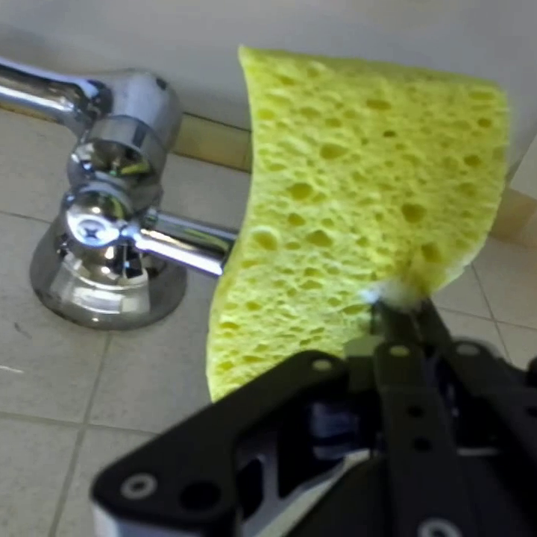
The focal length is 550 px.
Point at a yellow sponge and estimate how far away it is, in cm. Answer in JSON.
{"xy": [370, 171], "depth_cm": 13.5}
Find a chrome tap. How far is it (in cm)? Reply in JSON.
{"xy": [105, 231], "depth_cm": 16.1}
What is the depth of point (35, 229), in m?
0.273
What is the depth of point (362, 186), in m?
0.136
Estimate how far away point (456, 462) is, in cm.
8.4
